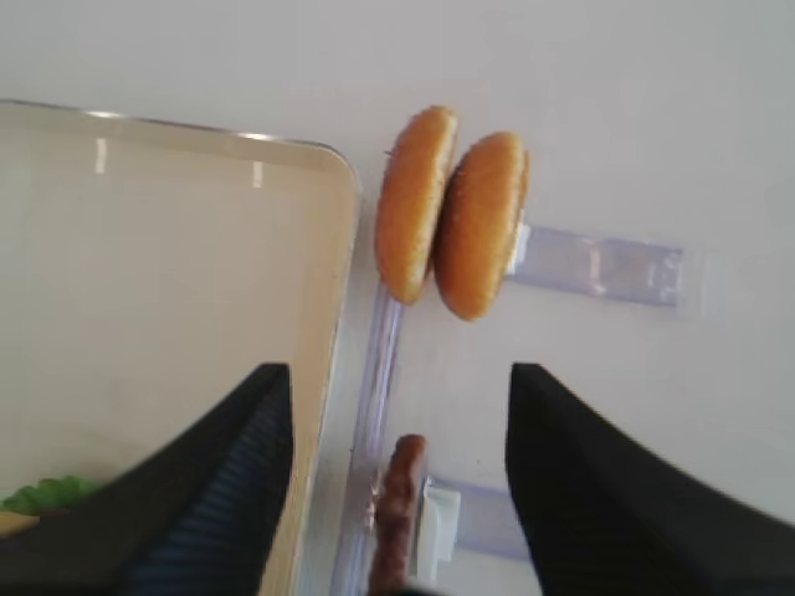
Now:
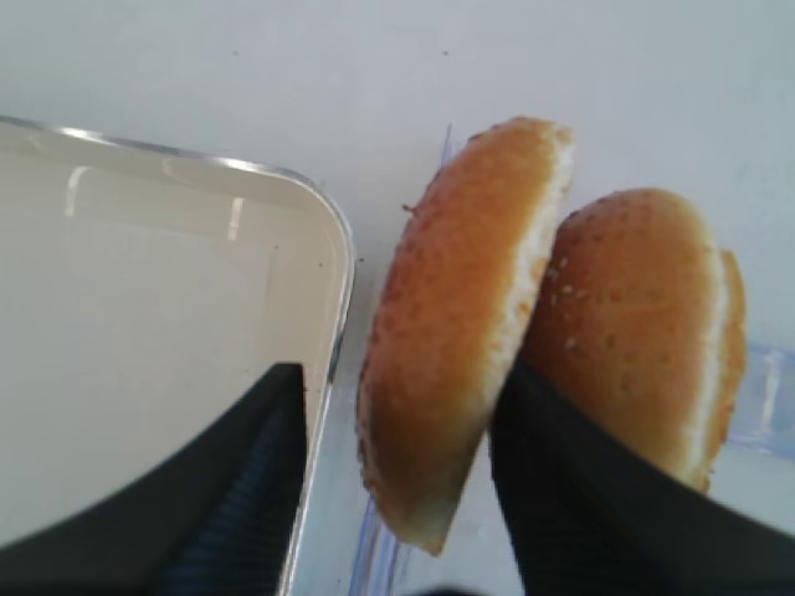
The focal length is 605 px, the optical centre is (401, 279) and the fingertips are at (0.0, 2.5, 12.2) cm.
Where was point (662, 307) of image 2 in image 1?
[494, 170]
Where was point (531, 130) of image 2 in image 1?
[437, 111]
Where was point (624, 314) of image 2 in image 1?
[479, 176]
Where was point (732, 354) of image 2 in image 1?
[521, 185]
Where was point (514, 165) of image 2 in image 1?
[431, 126]
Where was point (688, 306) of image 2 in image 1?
[503, 167]
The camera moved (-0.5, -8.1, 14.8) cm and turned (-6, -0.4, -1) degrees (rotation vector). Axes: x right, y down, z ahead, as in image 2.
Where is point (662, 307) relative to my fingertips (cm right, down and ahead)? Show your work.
In image 1: (494, 170)
Lens distortion: small
Without the rotation = (494, 170) rotated by (6, 0.4, 1) degrees = (503, 105)
Parallax in y = 105 - 307 = -202 px
Pixels from centre = 105 - 279 = -174 px
Depth = (focal length * move down - pixels from centre * move ahead) / parallax = (605 * (-8.1) - (-174) * 14.8) / (-202) = (-4900.5 - (-2575.2)) / (-202) = -2325.3 / (-202) = 11.5 cm
Right of the camera = (x - centre x) * depth / focal length = (662 - 401) * 11.5 / 605 = 5.0 cm
Down from the camera = (y - centre y) * depth / focal length = (307 - 279) * 11.5 / 605 = 0.5 cm
Offset = (right, down, depth) - fingertips = (5.0, 0.5, 11.5) - (0.0, 2.5, 12.2) = (5.0, -2.0, -0.7) cm
Between the fingers? no
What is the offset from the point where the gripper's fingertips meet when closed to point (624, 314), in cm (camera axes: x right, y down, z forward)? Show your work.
In image 1: (479, 176)
Lens distortion: small
Without the rotation = (479, 176) rotated by (6, 0.4, 1) degrees = (488, 111)
Parallax in y = 111 - 314 = -203 px
Pixels from centre = 111 - 279 = -168 px
Depth = (focal length * move down - pixels from centre * move ahead) / parallax = (605 * (-8.1) - (-168) * 14.8) / (-203) = (-4900.5 - (-2486.4)) / (-203) = -2414.1 / (-203) = 11.9 cm
Right of the camera = (x - centre x) * depth / focal length = (624 - 401) * 11.9 / 605 = 4.4 cm
Down from the camera = (y - centre y) * depth / focal length = (314 - 279) * 11.9 / 605 = 0.7 cm
Offset = (right, down, depth) - fingertips = (4.4, 0.7, 11.9) - (0.0, 2.5, 12.2) = (4.4, -1.8, -0.3) cm
Between the fingers? no
